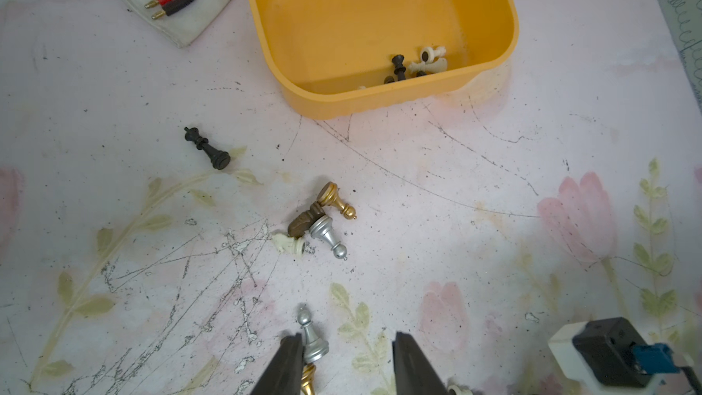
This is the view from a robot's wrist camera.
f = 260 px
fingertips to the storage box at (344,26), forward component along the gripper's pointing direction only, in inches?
11.0
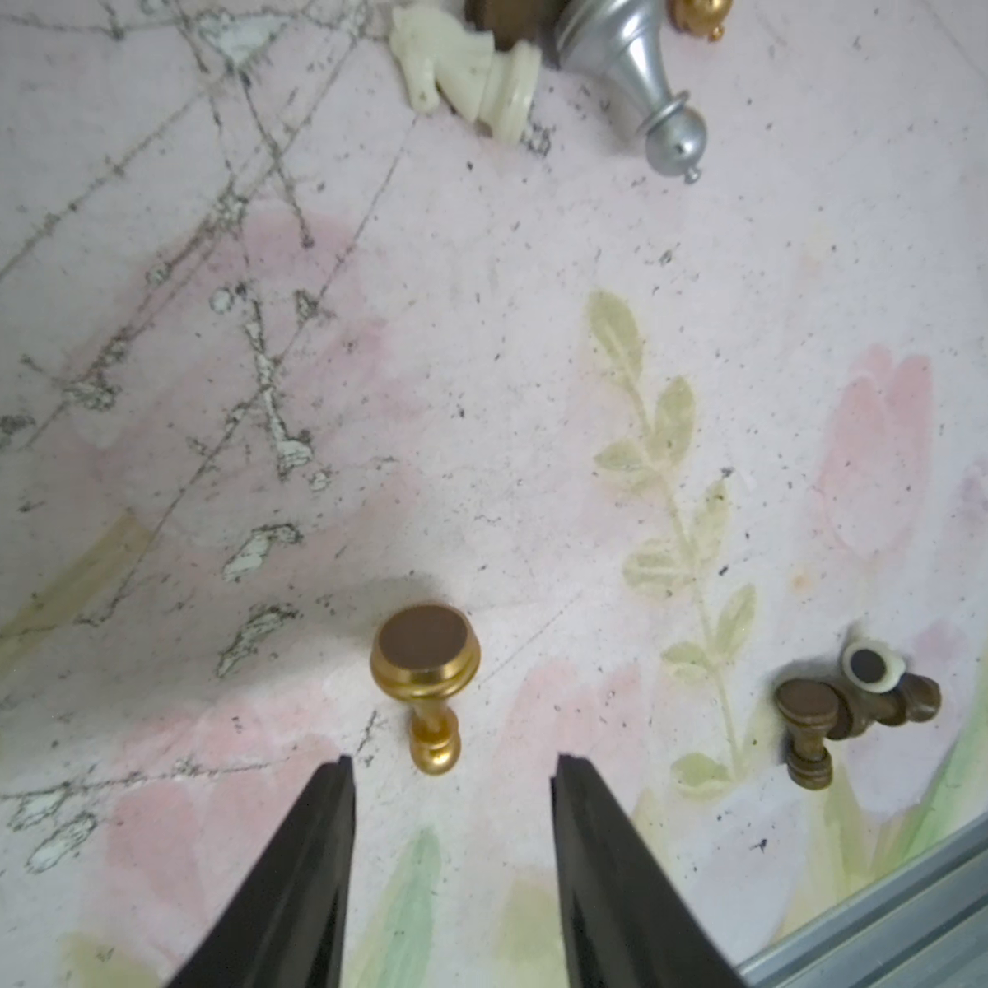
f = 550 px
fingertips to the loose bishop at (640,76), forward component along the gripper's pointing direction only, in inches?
3.1
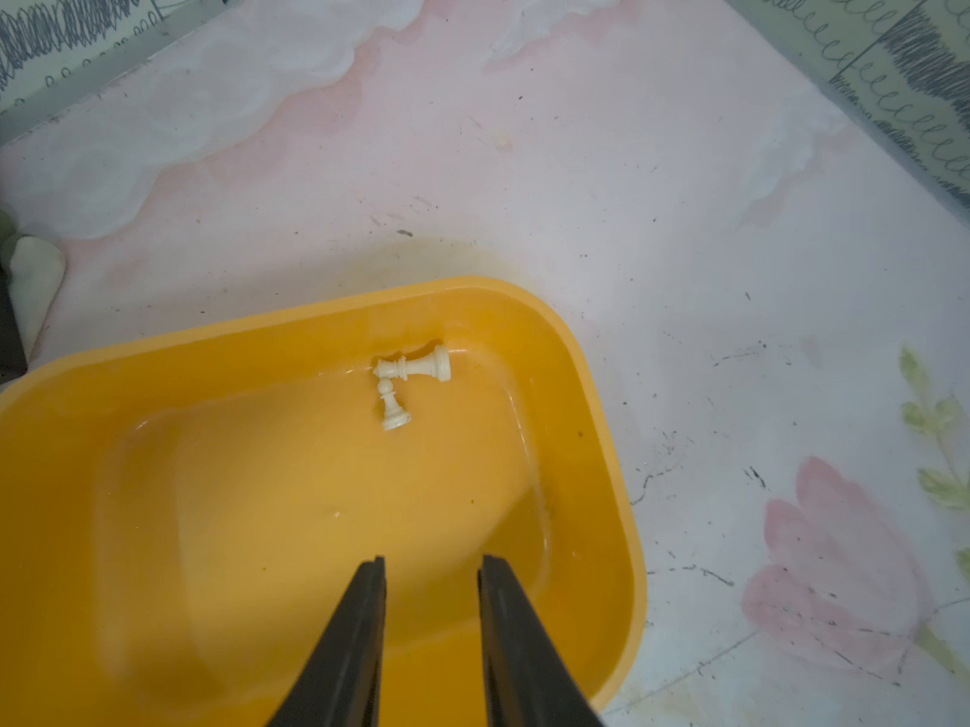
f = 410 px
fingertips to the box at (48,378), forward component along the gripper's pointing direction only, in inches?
2.7
